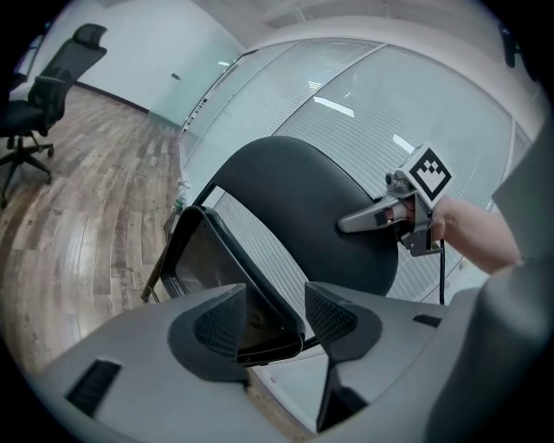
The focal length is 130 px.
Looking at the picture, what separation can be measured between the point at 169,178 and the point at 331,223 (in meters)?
1.80

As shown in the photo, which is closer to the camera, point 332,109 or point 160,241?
point 332,109

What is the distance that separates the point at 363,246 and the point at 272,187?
0.654 feet

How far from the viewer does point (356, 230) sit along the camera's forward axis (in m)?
0.19

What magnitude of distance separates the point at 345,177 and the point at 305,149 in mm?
94

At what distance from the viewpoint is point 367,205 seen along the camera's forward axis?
0.20 meters

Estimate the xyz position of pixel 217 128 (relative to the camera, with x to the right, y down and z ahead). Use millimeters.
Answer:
(-655, -1026, 1170)

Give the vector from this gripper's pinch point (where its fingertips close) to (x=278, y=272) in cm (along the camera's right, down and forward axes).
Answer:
(-0.5, 20.1, 52.8)

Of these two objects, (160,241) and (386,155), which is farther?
(160,241)

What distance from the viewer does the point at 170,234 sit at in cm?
80.0

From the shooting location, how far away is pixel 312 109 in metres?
0.62

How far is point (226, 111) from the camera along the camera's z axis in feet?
3.82

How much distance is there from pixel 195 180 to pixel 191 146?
793 mm

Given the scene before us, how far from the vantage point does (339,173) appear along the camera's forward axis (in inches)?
8.38

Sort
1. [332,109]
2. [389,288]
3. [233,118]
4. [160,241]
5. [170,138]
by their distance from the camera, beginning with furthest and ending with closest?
1. [170,138]
2. [233,118]
3. [160,241]
4. [332,109]
5. [389,288]

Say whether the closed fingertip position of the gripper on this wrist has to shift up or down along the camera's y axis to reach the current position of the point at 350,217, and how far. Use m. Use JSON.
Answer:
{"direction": "up", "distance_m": 0.061}

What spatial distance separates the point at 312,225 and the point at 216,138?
141.4cm

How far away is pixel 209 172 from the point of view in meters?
1.07

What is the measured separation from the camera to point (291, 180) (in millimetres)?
236

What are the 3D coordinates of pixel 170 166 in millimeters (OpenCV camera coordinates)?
(-1456, -761, 1407)

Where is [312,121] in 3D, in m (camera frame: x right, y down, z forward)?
(0.194, -0.571, 0.618)

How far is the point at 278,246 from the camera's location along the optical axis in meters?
0.66

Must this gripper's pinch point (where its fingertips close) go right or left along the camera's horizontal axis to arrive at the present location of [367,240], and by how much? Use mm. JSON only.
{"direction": "right", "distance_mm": 144}

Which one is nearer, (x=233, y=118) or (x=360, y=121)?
(x=360, y=121)

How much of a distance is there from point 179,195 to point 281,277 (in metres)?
1.08

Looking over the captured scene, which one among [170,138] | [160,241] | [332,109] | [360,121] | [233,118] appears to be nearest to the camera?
[360,121]

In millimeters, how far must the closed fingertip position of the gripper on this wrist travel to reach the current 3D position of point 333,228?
144
